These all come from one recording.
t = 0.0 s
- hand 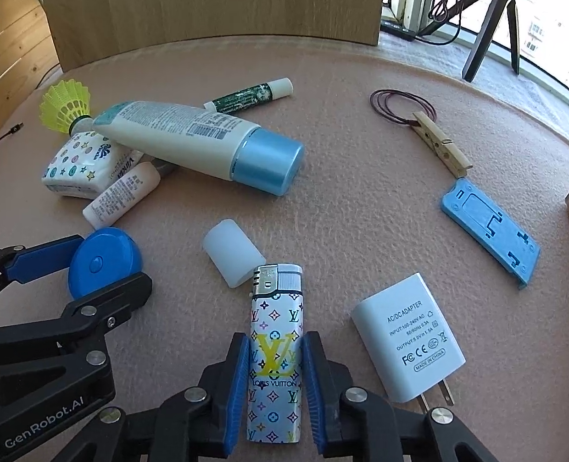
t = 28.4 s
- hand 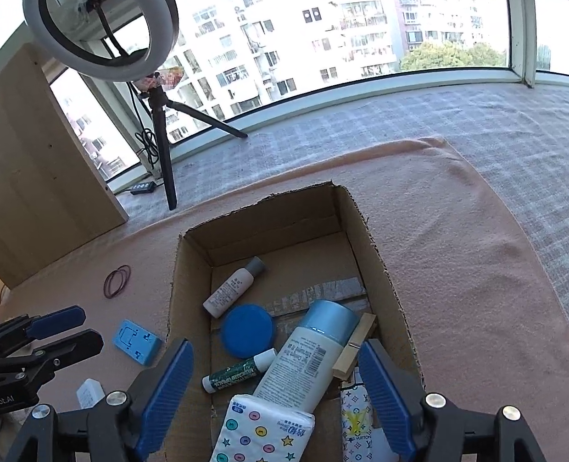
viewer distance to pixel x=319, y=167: 374 mm
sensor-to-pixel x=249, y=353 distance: 221 mm
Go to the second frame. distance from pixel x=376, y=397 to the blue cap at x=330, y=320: 123 mm
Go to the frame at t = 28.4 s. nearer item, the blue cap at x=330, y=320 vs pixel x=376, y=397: pixel x=376, y=397
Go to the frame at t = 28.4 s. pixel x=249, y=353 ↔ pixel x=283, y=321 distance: 43 mm
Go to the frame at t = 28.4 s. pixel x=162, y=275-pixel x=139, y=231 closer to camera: pixel x=162, y=275
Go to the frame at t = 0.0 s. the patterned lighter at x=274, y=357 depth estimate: 109 mm
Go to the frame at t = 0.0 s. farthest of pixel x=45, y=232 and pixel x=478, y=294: pixel x=45, y=232
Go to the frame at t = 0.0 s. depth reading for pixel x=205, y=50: 285 mm
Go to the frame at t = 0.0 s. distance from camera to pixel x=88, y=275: 129 mm
